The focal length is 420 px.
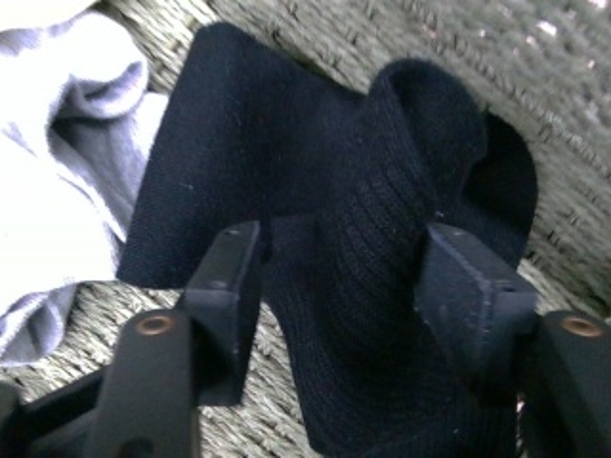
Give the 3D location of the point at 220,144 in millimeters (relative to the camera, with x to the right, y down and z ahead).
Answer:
(-26, -26, 125)

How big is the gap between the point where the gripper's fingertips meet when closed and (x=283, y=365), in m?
0.07

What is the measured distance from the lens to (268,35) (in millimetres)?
152

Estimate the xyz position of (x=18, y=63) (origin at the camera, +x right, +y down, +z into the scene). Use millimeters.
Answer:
(-97, -56, 138)

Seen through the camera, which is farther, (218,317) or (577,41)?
(577,41)

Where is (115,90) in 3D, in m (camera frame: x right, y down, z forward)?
(-0.065, -0.048, 0.142)

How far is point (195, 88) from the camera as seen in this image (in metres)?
0.12

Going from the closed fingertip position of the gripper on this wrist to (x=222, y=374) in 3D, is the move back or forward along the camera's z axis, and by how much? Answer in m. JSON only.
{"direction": "back", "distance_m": 0.038}

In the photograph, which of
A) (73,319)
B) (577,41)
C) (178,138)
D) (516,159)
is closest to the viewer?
(577,41)

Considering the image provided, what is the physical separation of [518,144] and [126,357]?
14.0cm

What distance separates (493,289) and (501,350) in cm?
1.1

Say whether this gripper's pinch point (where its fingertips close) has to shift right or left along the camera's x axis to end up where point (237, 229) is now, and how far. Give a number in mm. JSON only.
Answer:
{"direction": "left", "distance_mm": 24}

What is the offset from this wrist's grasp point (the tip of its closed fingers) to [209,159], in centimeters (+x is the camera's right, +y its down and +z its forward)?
(-3.7, -2.9, 1.2)

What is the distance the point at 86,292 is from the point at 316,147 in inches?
4.40

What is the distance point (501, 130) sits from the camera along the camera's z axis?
14.4cm

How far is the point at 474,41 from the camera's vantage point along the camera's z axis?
137mm

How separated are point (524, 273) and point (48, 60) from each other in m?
0.18

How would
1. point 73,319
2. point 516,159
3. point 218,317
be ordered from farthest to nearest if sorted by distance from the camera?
1. point 73,319
2. point 516,159
3. point 218,317

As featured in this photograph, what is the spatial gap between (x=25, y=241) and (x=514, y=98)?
0.18m

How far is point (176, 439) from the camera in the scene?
0.157ft

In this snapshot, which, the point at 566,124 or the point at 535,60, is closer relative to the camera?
the point at 535,60

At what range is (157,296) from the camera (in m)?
0.17

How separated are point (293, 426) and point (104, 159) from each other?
128 mm

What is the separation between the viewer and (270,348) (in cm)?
16.7

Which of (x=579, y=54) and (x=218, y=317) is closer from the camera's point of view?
(x=218, y=317)

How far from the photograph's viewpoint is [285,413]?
170 mm

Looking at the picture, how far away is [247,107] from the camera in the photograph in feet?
0.42
